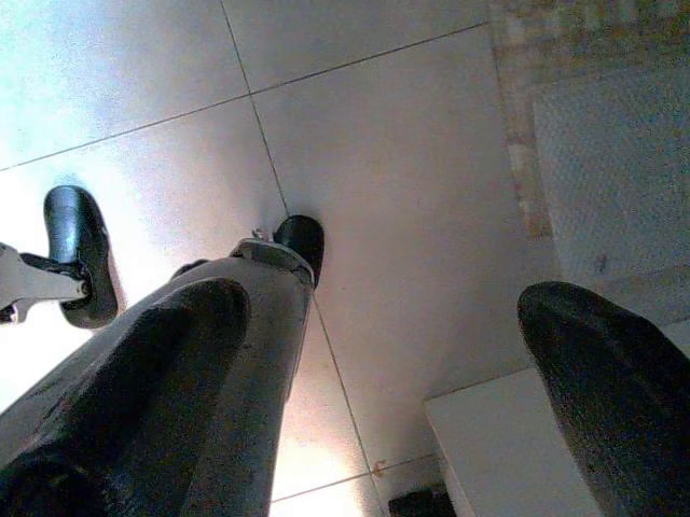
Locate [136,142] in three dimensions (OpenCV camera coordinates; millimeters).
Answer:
(-262, -139, 547)

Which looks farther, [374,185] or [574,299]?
[374,185]

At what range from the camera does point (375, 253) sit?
0.593 m

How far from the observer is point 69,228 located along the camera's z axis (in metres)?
0.557

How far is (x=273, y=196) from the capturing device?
57.2 centimetres

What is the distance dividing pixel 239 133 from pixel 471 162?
30.1 cm

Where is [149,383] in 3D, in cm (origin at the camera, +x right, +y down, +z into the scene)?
(-2.9, 1.9, 6.4)

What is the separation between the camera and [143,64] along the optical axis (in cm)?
53.0

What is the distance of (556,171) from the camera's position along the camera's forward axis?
56.8cm

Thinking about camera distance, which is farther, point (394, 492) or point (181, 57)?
point (394, 492)

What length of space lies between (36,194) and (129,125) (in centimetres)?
15.3

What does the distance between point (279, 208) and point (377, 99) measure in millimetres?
187

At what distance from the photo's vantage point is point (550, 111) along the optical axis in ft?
1.806

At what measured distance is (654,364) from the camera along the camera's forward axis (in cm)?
6.4

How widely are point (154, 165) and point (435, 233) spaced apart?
0.375 metres

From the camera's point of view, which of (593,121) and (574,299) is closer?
(574,299)

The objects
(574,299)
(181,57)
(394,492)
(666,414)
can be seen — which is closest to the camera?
(666,414)

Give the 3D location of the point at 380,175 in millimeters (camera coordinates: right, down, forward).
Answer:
(45, -102, 570)

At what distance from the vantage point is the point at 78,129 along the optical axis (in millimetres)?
542

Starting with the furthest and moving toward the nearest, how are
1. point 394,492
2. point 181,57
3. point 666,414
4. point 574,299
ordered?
1. point 394,492
2. point 181,57
3. point 574,299
4. point 666,414

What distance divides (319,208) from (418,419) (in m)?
0.348

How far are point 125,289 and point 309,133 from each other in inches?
12.66

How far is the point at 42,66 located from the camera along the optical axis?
1.726 feet
